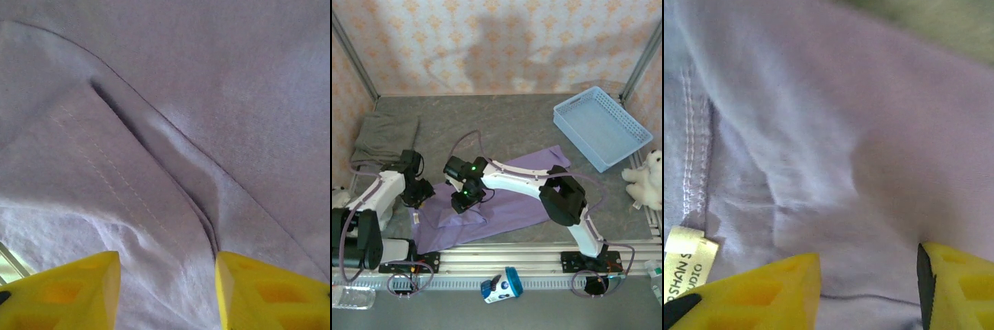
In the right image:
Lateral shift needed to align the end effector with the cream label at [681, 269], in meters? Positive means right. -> -0.070
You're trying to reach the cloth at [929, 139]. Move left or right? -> right
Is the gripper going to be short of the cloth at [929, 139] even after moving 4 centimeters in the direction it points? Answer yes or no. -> no
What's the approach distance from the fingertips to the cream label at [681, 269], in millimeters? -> 11
